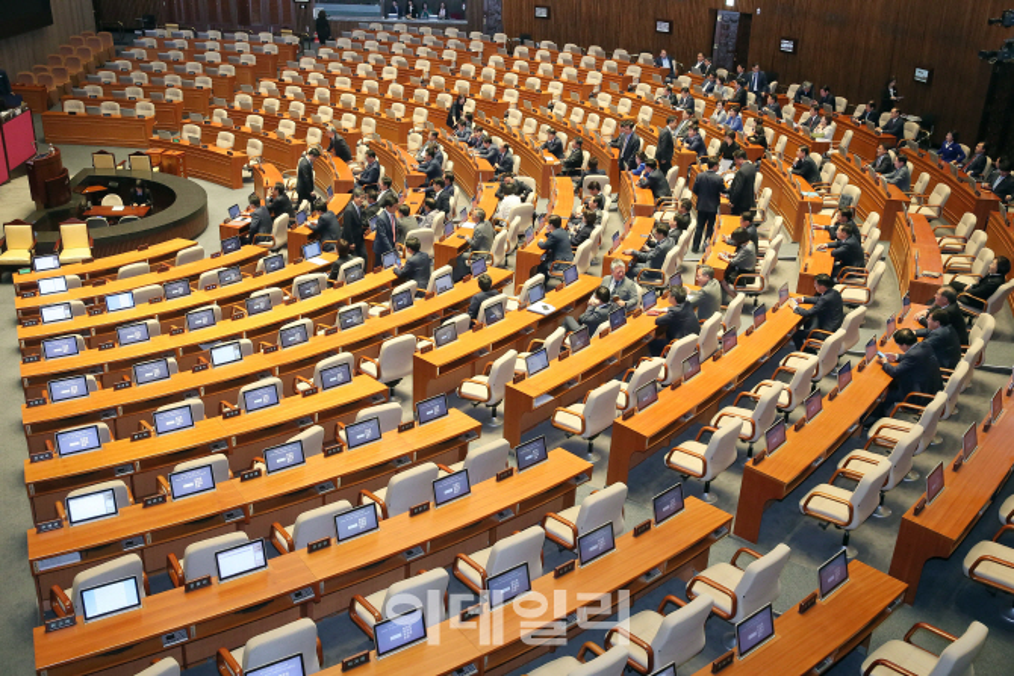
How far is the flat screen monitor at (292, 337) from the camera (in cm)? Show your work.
Edges: (279, 339), (307, 331)
True size ≈ 33.4 cm
Size in pixels = √((307 - 279)² + (339 - 331)²) = 29 px
Focal length ≈ 900 px
Depth = focal length × true size / size in pixels = 900 × 33.4 / 29 = 1036.6 cm
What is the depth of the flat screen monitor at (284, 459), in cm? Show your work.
Edges: (264, 461), (303, 450)
True size ≈ 35.5 cm
Size in pixels = √((303 - 264)² + (461 - 450)²) = 41 px
Depth = focal length × true size / size in pixels = 900 × 35.5 / 41 = 779.3 cm
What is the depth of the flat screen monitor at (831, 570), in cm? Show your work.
Edges: (845, 548), (821, 600)
True size ≈ 41.0 cm
Size in pixels = √((845 - 821)² + (600 - 548)²) = 57 px
Depth = focal length × true size / size in pixels = 900 × 41.0 / 57 = 647.4 cm
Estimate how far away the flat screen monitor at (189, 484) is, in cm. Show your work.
Edges: (170, 487), (213, 476)
True size ≈ 36.4 cm
Size in pixels = √((213 - 170)² + (487 - 476)²) = 44 px
Depth = focal length × true size / size in pixels = 900 × 36.4 / 44 = 744.5 cm
